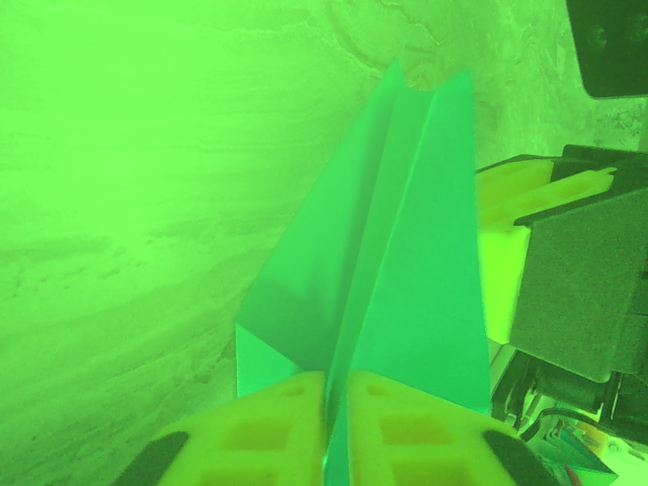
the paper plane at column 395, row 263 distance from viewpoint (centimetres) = 10.1
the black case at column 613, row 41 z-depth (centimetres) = 12.7
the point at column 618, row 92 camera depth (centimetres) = 13.7
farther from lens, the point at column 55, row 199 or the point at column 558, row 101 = point at column 558, row 101
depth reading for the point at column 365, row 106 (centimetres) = 11.5
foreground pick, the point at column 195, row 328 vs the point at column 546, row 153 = point at column 195, row 328
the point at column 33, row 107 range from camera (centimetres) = 5.6
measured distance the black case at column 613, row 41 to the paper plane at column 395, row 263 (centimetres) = 10.6
